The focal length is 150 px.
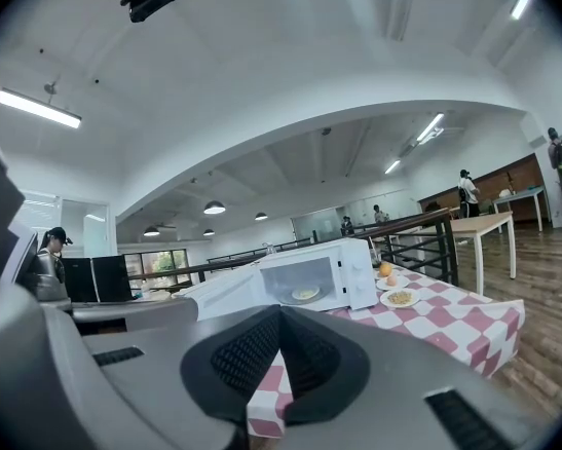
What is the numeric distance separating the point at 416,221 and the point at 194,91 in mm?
3004

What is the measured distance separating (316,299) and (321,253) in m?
0.19

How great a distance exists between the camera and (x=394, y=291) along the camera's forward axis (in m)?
0.52

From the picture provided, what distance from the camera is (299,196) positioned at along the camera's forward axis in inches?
183.46

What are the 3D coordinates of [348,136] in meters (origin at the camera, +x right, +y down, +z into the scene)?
(1.514, -1.980, 3.002)

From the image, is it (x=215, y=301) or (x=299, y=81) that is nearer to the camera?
(x=215, y=301)

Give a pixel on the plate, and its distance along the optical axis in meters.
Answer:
[305, 293], 0.605 meters

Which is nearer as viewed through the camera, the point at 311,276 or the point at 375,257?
the point at 311,276

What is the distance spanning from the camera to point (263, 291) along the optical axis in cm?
58.7

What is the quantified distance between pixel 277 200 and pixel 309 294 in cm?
430.6

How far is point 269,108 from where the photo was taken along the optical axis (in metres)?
1.40

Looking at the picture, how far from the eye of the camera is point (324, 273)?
603 millimetres

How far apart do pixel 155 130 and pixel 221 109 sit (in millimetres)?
1262

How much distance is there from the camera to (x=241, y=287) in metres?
0.46

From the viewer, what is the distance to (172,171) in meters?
1.69

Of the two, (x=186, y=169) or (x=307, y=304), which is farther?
(x=186, y=169)

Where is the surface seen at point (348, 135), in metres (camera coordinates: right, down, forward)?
(1.502, -1.987, 2.973)

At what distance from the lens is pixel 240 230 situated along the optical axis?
4.80 metres
